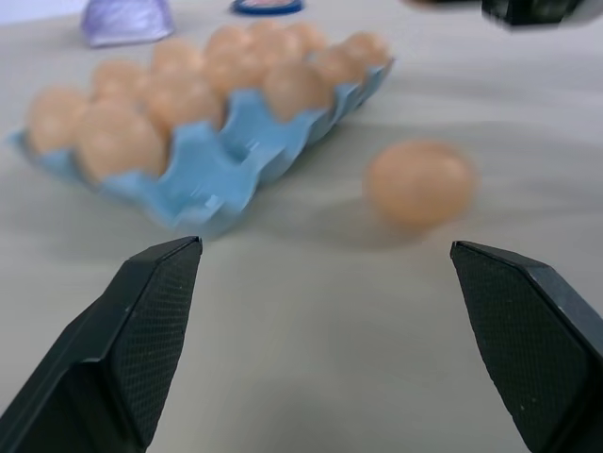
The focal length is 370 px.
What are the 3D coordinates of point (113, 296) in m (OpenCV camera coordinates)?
(-0.033, 0.012, 0.066)

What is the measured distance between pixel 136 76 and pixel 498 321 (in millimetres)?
208

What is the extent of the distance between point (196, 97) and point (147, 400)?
0.16 m

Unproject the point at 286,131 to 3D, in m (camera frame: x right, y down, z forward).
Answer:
(-0.008, -0.054, 0.207)

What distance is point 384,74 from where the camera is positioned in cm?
28.9

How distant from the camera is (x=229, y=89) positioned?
22.5 centimetres

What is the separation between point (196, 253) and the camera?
3.91 inches

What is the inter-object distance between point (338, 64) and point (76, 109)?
0.17 metres

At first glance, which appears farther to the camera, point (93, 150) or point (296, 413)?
point (93, 150)

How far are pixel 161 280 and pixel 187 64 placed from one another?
19.6 cm

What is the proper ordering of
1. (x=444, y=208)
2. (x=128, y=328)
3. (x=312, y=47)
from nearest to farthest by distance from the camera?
(x=128, y=328), (x=444, y=208), (x=312, y=47)

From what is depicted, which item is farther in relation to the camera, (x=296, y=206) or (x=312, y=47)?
(x=312, y=47)

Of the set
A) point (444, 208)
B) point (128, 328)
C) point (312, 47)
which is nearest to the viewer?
point (128, 328)

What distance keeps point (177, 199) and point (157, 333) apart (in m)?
0.11

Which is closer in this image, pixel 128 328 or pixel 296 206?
pixel 128 328

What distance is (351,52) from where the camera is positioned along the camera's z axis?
27.1 cm

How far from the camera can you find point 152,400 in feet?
0.23

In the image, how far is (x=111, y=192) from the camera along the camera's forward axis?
17.3cm

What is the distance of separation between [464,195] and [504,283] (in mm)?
91

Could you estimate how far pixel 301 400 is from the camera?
106 mm

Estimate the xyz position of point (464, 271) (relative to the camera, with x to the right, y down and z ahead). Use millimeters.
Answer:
(43, 11, 96)

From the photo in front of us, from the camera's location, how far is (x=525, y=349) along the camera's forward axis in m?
0.07

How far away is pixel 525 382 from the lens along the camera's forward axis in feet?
0.23
